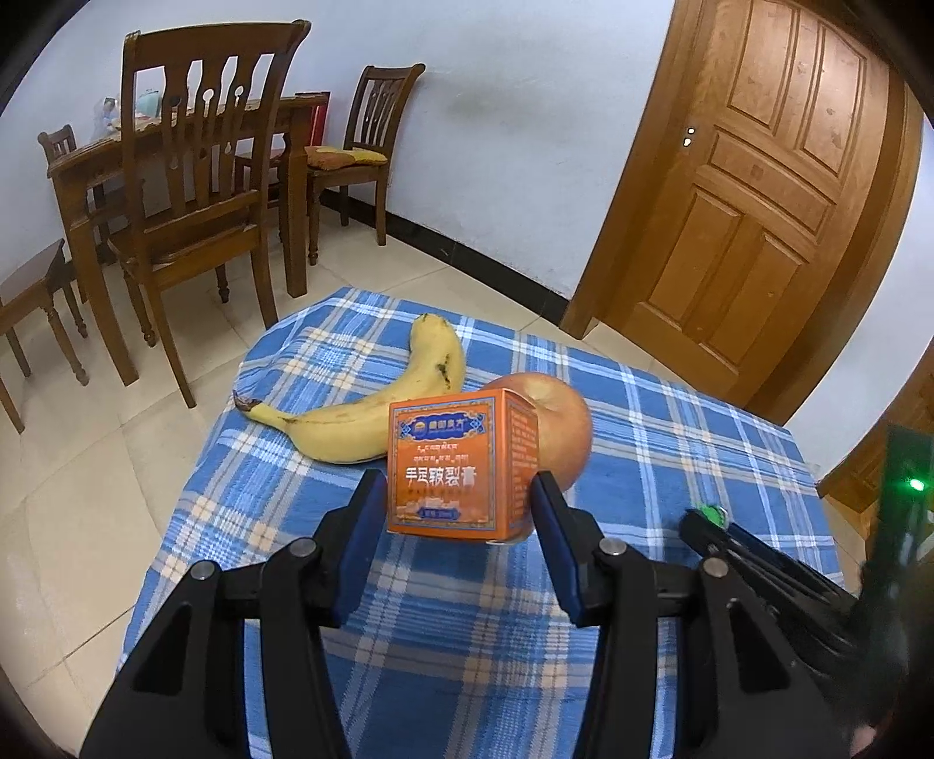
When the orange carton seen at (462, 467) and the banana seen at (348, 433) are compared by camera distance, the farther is the banana.
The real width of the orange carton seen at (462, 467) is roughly 0.05 m.
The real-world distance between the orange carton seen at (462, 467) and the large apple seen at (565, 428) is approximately 0.08 m.
